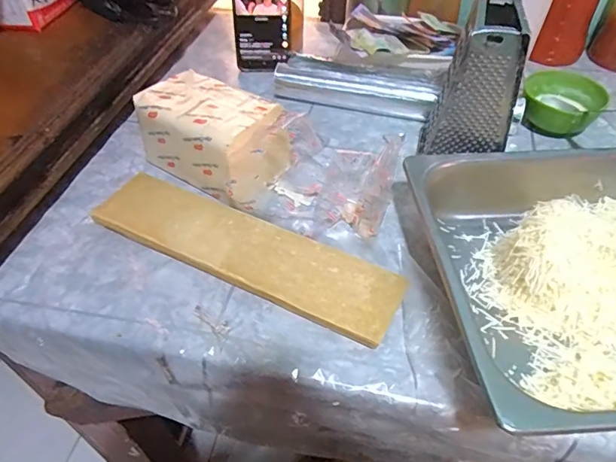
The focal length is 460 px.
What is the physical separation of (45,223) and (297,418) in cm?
30.6

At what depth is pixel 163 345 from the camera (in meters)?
0.37

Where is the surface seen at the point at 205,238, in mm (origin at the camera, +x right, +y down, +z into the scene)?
(-94, 7, 424)

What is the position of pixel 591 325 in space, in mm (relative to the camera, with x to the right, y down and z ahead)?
(220, 73, 360)

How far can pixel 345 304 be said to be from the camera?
1.230 ft

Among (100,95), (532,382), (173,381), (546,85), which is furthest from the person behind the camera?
(546,85)

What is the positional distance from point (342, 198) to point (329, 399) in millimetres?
199

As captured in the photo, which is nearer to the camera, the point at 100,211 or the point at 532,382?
the point at 532,382

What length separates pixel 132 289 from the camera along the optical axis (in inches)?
15.82

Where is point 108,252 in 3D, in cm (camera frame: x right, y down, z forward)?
(-18.5, 2.0, 43.1)

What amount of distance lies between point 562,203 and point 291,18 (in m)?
0.44

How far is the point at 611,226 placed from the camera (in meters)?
0.42

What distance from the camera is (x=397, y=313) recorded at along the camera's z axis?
0.38m

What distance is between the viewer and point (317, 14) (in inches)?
33.40

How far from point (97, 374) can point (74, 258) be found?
0.354 ft

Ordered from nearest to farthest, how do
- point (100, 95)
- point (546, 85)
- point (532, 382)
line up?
1. point (532, 382)
2. point (100, 95)
3. point (546, 85)

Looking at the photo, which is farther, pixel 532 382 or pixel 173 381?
pixel 173 381

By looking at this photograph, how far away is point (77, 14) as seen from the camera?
58.3 cm

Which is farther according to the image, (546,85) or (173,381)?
(546,85)

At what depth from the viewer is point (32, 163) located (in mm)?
421

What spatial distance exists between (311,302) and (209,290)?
0.09 meters

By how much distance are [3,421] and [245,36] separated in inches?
41.25

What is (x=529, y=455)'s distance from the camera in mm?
332
